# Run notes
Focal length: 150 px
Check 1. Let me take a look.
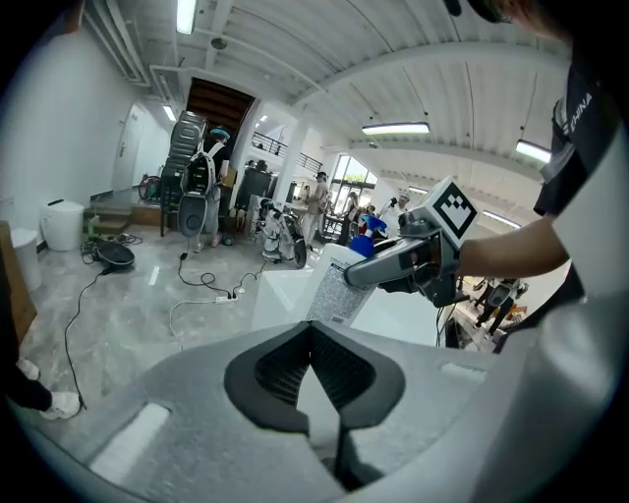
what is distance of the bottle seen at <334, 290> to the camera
Approx. 18.5cm
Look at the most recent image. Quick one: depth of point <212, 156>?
Approx. 123.1cm
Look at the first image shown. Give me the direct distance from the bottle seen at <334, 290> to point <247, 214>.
Approx. 291.3cm
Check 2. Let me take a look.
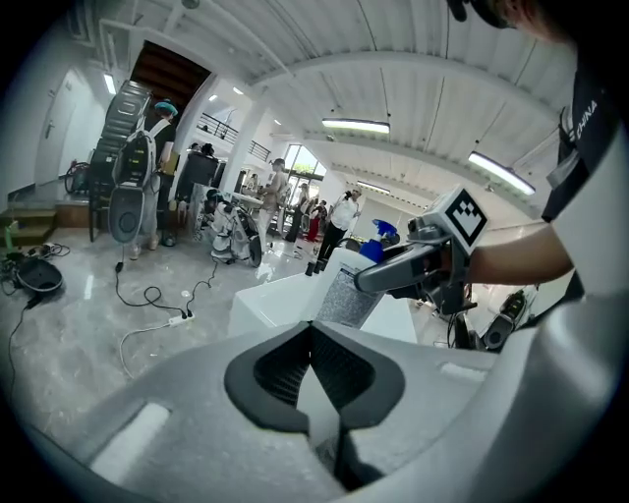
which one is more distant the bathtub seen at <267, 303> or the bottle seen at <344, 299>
The bathtub
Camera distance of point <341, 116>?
Approx. 228.6cm
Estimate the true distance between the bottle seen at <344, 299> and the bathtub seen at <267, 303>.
Approx. 43.7cm
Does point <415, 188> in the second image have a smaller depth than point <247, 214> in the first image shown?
No
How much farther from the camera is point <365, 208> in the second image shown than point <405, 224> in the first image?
473.3cm
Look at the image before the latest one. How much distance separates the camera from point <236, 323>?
Approx. 95.1cm
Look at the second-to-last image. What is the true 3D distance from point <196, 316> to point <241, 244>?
Approx. 161.0cm
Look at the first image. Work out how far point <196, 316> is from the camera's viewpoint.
Approx. 85.5cm
